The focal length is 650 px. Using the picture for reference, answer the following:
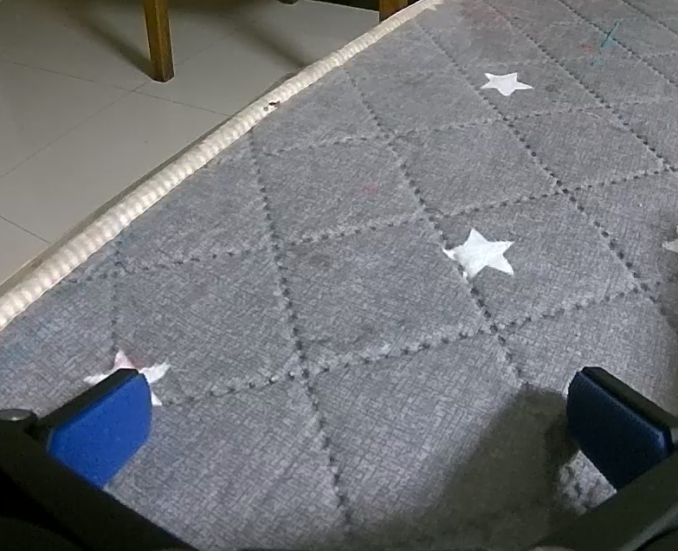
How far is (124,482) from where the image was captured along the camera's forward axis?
0.449 feet

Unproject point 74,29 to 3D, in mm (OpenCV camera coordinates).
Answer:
(-983, -880, 2095)

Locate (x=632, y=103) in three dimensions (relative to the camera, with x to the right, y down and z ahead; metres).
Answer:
(0.133, -0.077, 0.263)

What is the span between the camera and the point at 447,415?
0.150 meters

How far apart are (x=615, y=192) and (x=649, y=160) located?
3.2cm

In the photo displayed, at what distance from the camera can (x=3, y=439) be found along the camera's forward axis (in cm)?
8.2

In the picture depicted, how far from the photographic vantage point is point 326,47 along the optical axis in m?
1.861

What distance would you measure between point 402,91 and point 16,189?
1.338m

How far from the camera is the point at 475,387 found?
0.155m

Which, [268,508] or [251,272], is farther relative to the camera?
[251,272]

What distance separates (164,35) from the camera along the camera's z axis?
1644 millimetres

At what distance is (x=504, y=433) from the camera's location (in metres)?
0.145

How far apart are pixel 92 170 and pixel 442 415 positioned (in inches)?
55.64

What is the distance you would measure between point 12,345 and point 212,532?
8.4 centimetres

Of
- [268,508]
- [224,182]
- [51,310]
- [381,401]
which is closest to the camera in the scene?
[268,508]

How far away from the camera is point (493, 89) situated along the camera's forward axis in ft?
0.891

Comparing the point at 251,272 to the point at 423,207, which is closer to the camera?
the point at 251,272
